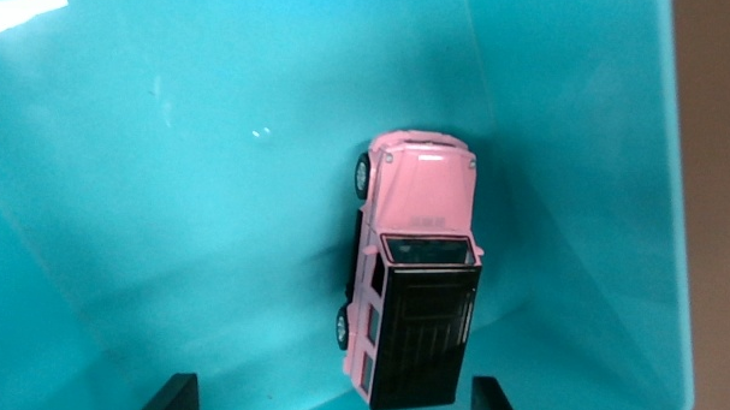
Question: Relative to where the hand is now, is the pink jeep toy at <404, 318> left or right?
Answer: right

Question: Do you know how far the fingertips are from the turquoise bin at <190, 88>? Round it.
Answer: 14 cm

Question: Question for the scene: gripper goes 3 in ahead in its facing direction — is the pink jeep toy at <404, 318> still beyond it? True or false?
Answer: false

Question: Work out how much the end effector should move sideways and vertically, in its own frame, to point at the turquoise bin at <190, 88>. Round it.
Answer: 7 cm to the left / 11 cm up

